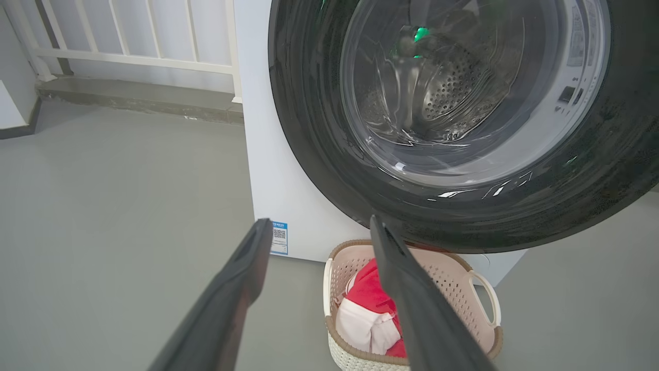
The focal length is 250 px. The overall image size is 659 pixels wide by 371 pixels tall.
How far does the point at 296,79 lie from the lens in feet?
1.091

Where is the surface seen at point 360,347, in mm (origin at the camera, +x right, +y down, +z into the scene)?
(49, 251, 380)

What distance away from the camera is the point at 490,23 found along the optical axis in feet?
1.009

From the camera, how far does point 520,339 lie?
1.578 ft

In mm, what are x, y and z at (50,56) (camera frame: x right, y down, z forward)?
(-1258, -565, 1077)

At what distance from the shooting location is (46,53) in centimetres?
105.9

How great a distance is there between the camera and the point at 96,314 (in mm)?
426

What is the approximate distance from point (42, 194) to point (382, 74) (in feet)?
2.824

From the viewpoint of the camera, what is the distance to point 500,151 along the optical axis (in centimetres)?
40.0

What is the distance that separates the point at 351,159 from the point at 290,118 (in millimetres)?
115

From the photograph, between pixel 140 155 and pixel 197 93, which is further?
pixel 197 93

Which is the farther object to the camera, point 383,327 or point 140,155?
point 140,155

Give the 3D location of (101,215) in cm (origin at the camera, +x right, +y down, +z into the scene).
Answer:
(-54.2, 8.3, 59.4)

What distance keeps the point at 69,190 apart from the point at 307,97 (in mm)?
715

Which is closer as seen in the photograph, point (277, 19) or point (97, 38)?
point (277, 19)

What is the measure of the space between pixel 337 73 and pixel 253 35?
0.396ft

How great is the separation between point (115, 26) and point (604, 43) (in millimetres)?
1455

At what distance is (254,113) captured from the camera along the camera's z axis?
384 millimetres

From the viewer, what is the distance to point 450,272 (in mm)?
487

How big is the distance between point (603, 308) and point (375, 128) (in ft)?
2.300

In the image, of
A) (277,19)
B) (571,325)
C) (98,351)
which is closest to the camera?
(277,19)

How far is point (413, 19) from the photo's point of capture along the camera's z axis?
12.60 inches

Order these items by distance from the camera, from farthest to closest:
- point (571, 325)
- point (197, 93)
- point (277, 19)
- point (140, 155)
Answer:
1. point (197, 93)
2. point (140, 155)
3. point (571, 325)
4. point (277, 19)
